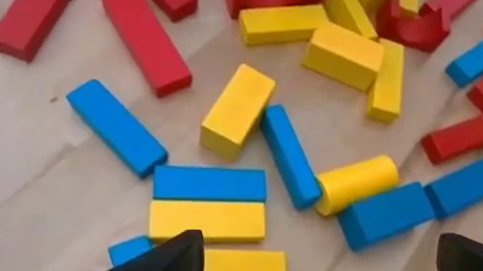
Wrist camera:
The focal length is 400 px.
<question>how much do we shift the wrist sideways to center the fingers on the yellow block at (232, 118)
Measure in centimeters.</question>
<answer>5 to the left</answer>
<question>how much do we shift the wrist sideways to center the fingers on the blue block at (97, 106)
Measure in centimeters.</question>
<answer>14 to the left</answer>
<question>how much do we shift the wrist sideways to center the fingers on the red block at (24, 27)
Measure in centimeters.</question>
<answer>19 to the left</answer>
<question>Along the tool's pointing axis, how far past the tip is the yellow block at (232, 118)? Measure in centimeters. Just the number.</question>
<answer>18</answer>
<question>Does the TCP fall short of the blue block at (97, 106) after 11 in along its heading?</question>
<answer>no</answer>
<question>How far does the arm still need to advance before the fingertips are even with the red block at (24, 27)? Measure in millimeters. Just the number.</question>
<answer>200</answer>
